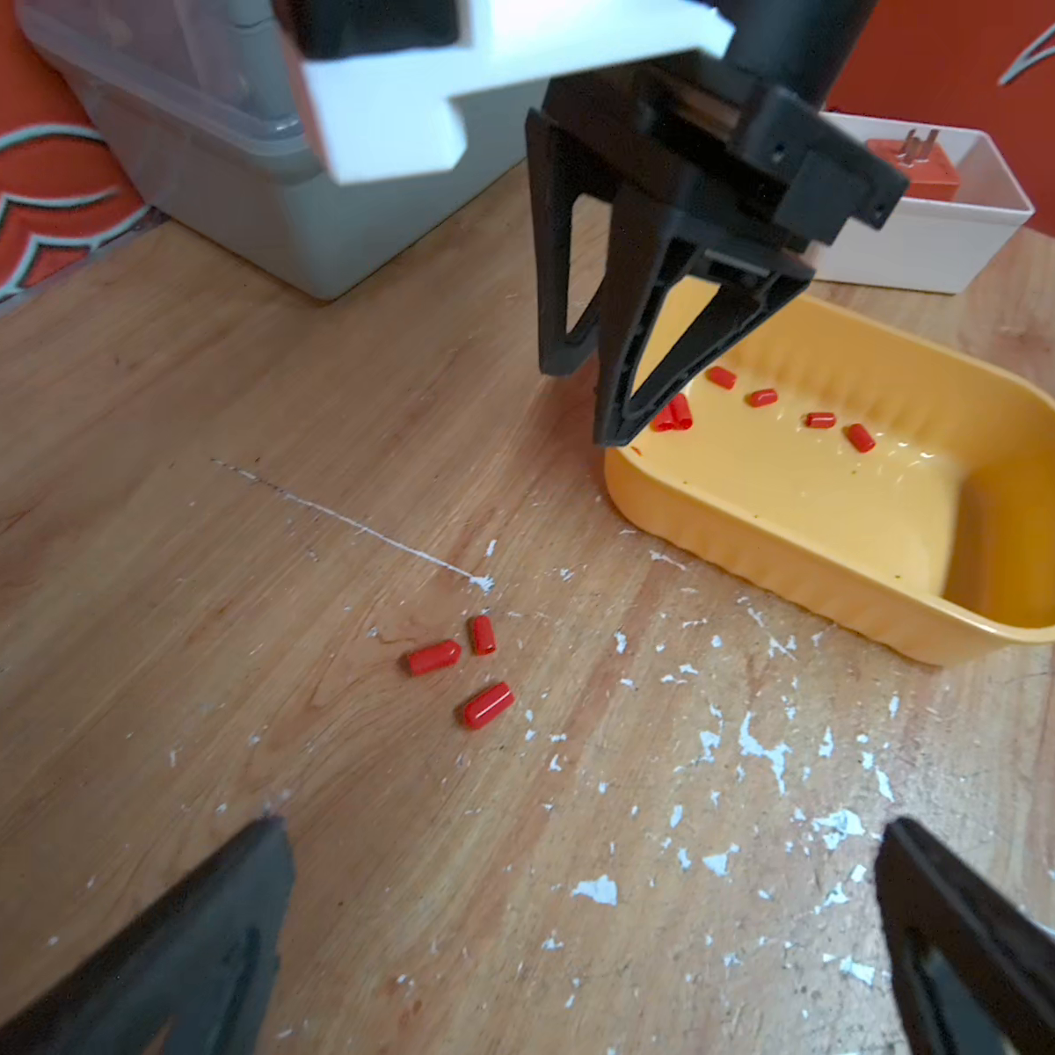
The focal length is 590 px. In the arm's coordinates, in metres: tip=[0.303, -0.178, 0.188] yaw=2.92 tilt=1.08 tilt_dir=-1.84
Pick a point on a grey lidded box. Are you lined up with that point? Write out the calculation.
Grey lidded box: pixel (268, 202)
Spot straight below the gripper: (544, 906)
Offset right in the image ≈ -0.170 m
Offset up in the image ≈ 0.323 m
Image right, in the arm's axes = (cos(yaw), sin(yaw)) = (cos(2.92), sin(2.92)) = (-0.976, 0.220)
Image up, in the arm's axes = (-sin(yaw), cos(yaw)) = (-0.220, -0.976)
Move = offset right × image right + offset up × image up = -0.170 × (-0.976, 0.220) + 0.323 × (-0.220, -0.976) = (0.095, -0.353) m
New position = tip + move = (0.303, -0.178) + (0.095, -0.353) = (0.398, -0.531) m
Distance to move = √(0.095² + (-0.353)²) = 0.366 m
Lined up (within 0.02 m)? 0.366 ≥ 0.02, so no
